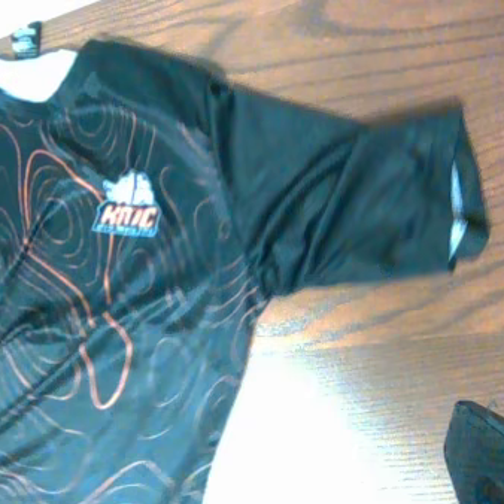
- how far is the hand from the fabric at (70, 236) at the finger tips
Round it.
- about 40 cm
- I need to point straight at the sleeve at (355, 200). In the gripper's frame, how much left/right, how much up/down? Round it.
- right 12 cm, down 4 cm
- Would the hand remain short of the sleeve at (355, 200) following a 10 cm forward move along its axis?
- yes
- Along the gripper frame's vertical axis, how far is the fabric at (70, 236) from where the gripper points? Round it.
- down 10 cm
